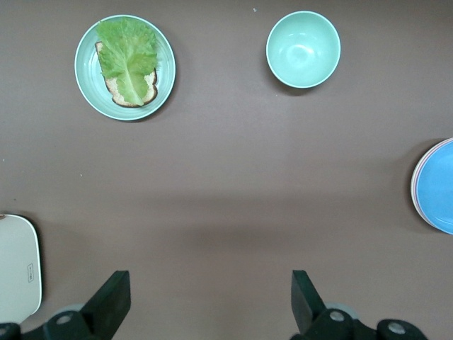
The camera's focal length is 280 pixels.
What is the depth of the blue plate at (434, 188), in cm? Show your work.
True span ≈ 15.7 cm
Edges: (431, 147), (431, 225)
Apparent span = 225 − 147 = 78 px
Distance from the camera = focal length × true span ÷ apparent span = 280 × 15.7 ÷ 78 = 56.4 cm
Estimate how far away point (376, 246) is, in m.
0.587
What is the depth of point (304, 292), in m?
0.124
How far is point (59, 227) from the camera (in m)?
0.604
